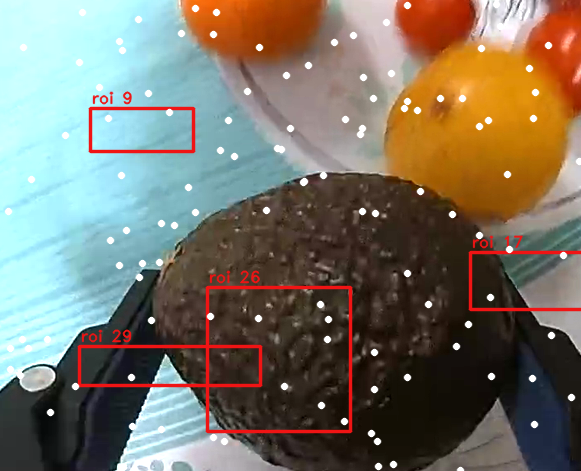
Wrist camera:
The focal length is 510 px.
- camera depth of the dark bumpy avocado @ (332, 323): 0.08 m.
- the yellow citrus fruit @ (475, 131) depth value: 0.12 m.
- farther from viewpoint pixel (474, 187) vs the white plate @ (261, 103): The white plate @ (261, 103).
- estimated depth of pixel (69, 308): 0.15 m.
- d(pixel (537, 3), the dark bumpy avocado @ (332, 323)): 0.16 m.
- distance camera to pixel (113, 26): 0.16 m.
